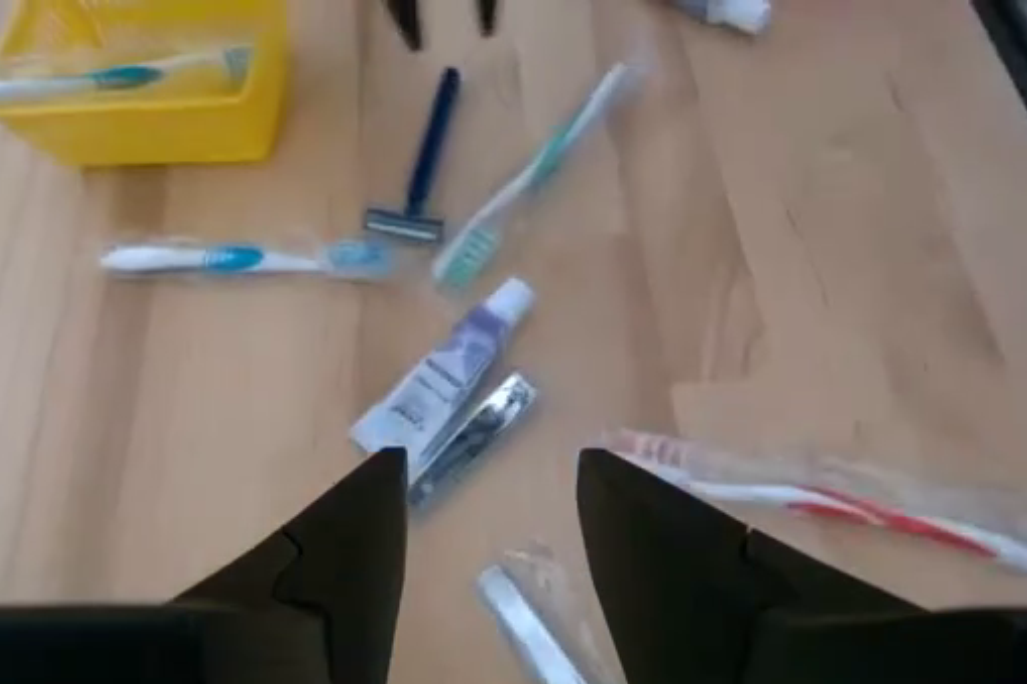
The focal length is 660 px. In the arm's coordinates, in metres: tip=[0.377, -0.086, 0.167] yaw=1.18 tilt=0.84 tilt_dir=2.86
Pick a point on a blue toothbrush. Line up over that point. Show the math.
Blue toothbrush: pixel (241, 257)
Spot straight below the gripper: (516, 611)
Gap right in the picture ≈ -0.127 m
Gap up in the picture ≈ 0.167 m
Picture right, in the arm's axes = (cos(yaw), sin(yaw)) = (cos(1.18), sin(1.18)) = (0.381, 0.925)
Picture up, in the arm's axes = (-sin(yaw), cos(yaw)) = (-0.925, 0.381)
Move = gap right × picture right + gap up × picture up = -0.127 × (0.381, 0.925) + 0.167 × (-0.925, 0.381) = (-0.203, -0.054) m
Goal = tip + move = (0.377, -0.086) + (-0.203, -0.054) = (0.174, -0.140) m
Distance to move = √((-0.203)² + (-0.054)²) = 0.210 m
Already lined up (within 0.02 m)? 0.210 ≥ 0.02, so no
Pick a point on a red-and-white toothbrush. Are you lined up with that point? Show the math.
Red-and-white toothbrush: pixel (816, 501)
Spot straight below the gripper: (516, 611)
Gap right in the picture ≈ 0.118 m
Gap up in the picture ≈ 0.038 m
Picture right, in the arm's axes = (cos(yaw), sin(yaw)) = (cos(1.18), sin(1.18)) = (0.381, 0.925)
Picture up, in the arm's axes = (-sin(yaw), cos(yaw)) = (-0.925, 0.381)
Move = gap right × picture right + gap up × picture up = 0.118 × (0.381, 0.925) + 0.038 × (-0.925, 0.381) = (0.010, 0.124) m
Goal = tip + move = (0.377, -0.086) + (0.010, 0.124) = (0.387, 0.038) m
Distance to move = √(0.010² + 0.124²) = 0.124 m
Lined up (within 0.02 m)? 0.124 ≥ 0.02, so no
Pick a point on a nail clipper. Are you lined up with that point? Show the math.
Nail clipper: pixel (485, 428)
Spot straight below the gripper: (516, 611)
Gap right in the picture ≈ -0.009 m
Gap up in the picture ≈ 0.073 m
Picture right, in the arm's axes = (cos(yaw), sin(yaw)) = (cos(1.18), sin(1.18)) = (0.381, 0.925)
Picture up, in the arm's axes = (-sin(yaw), cos(yaw)) = (-0.925, 0.381)
Move = gap right × picture right + gap up × picture up = -0.009 × (0.381, 0.925) + 0.073 × (-0.925, 0.381) = (-0.071, 0.019) m
Goal = tip + move = (0.377, -0.086) + (-0.071, 0.019) = (0.306, -0.067) m
Distance to move = √((-0.071)² + 0.019²) = 0.073 m
Lined up (within 0.02 m)? 0.073 ≥ 0.02, so no
